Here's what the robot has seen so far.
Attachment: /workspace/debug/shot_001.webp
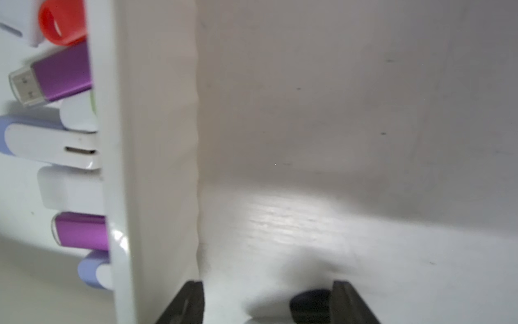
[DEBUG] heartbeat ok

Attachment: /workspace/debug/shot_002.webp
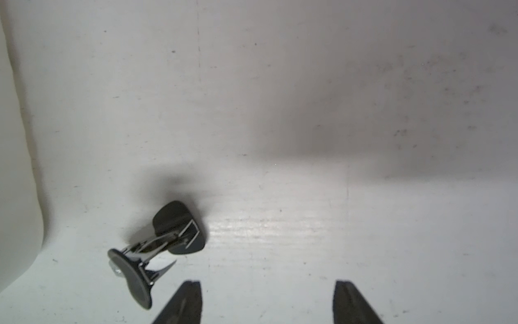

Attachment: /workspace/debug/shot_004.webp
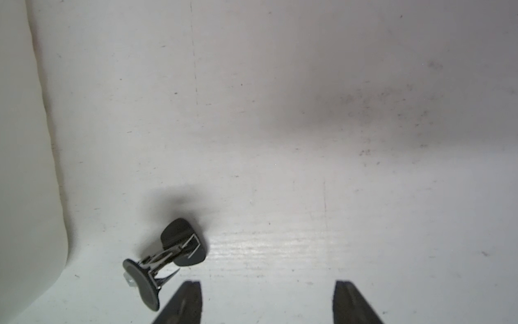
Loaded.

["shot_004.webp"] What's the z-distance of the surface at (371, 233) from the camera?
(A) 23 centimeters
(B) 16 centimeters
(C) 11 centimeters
(B)
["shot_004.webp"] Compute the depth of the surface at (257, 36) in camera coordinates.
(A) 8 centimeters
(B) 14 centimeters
(B)
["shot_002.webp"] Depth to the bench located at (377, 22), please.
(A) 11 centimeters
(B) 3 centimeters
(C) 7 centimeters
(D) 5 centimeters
(A)
